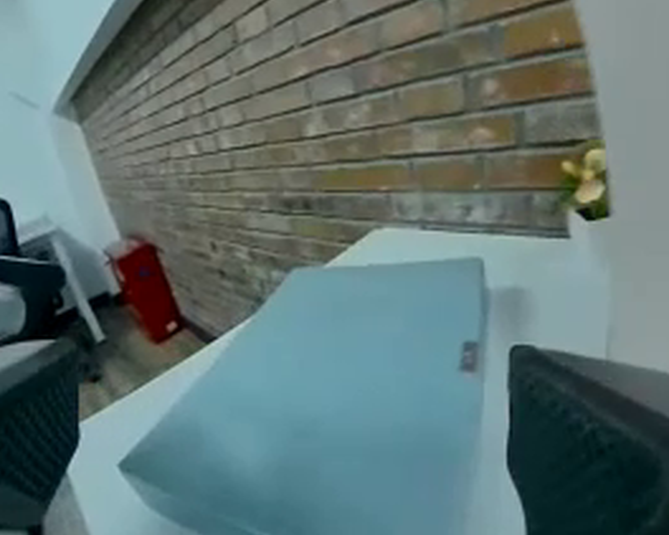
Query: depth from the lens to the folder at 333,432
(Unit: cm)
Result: 26.9 centimeters
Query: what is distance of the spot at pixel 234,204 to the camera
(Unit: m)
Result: 1.070 meters
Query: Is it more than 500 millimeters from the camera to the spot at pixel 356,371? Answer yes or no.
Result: no
